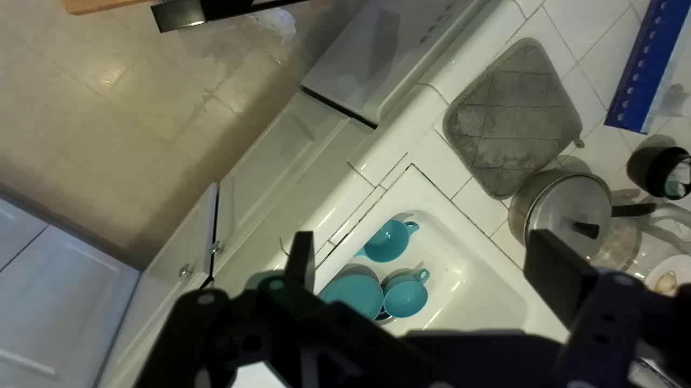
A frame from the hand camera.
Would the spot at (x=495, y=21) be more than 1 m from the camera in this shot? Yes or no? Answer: no
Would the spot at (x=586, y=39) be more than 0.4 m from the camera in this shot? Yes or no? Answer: yes
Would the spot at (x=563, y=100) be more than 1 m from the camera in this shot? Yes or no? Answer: no
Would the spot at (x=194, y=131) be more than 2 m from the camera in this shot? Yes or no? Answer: no
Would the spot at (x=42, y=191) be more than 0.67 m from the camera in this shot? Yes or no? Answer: yes
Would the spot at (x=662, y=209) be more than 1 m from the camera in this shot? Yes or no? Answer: no
